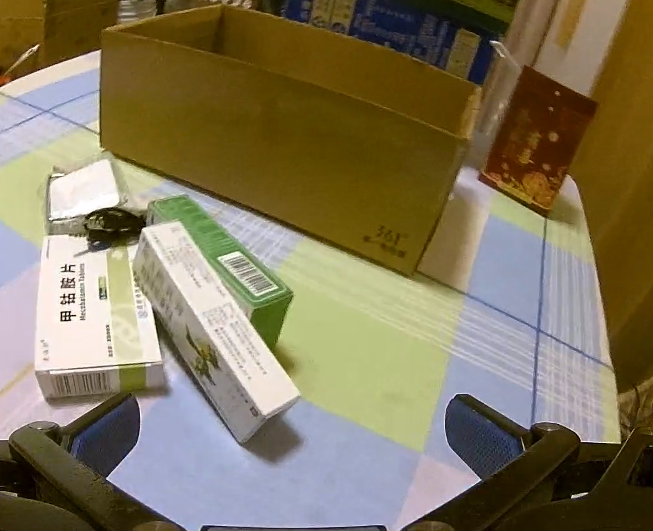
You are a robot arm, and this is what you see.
I'd like the distance from the camera to the surface at (109, 65). [centimetres] Return JSON.

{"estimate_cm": 36.9}

camera to the surface at (102, 207) longer than camera to the surface at (327, 519)? Return JSON.

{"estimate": true}

distance from camera to the surface at (214, 206) in centimetres? Return JSON.

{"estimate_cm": 40.3}

Could you check if the surface at (313, 155) is closer to the camera than 14 cm? Return JSON.

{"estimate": false}

